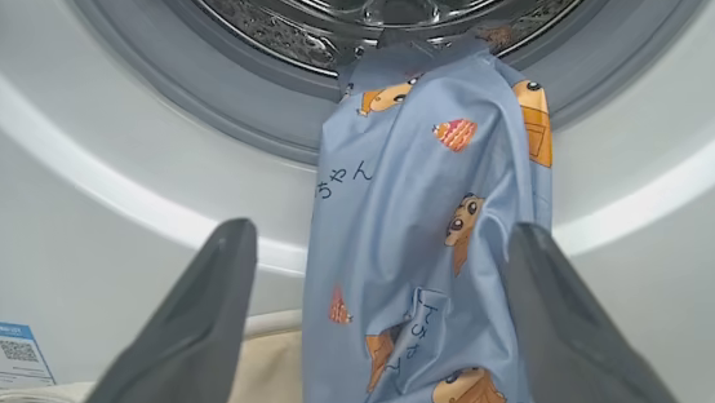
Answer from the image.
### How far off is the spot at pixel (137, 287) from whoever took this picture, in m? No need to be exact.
Around 0.46 meters.

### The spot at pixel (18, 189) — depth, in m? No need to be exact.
It's roughly 0.40 meters from the lens.

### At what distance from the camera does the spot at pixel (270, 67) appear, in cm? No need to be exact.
Looks like 40 centimeters.

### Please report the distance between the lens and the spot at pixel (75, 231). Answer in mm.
It's 423 millimeters away.

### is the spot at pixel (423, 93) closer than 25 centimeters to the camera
nope

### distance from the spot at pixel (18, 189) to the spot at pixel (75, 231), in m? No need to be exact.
Roughly 0.04 meters.

